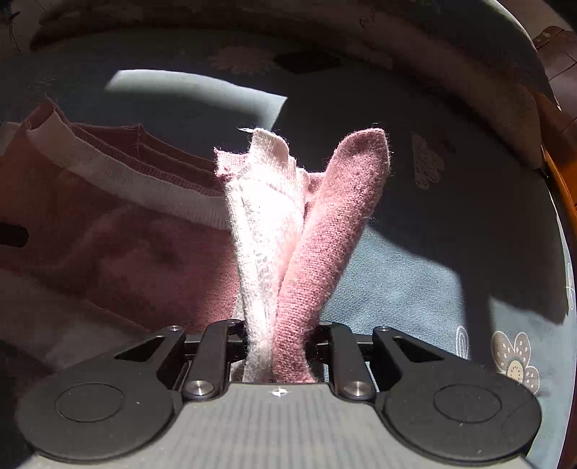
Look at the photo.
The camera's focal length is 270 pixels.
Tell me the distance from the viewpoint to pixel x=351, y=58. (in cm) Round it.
52 centimetres
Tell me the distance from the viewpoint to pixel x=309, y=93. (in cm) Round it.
41 centimetres
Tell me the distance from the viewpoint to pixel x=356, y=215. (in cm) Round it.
10 centimetres
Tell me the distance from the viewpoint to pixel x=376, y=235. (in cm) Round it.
29 centimetres
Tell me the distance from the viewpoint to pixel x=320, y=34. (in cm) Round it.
48 centimetres
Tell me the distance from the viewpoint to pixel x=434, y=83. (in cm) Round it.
49 centimetres
